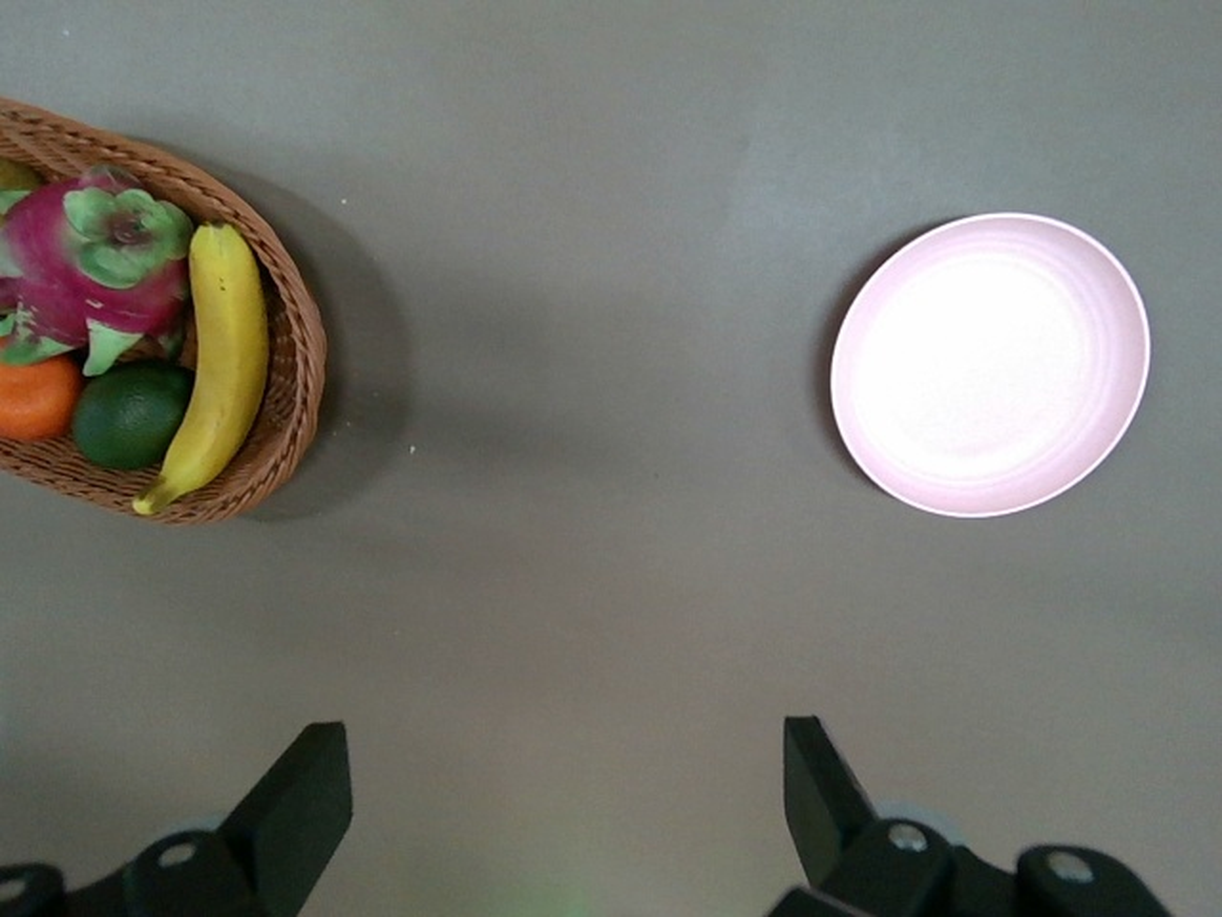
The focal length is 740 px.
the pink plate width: 7.7 inches
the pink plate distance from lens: 19.1 inches
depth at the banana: 17.7 inches
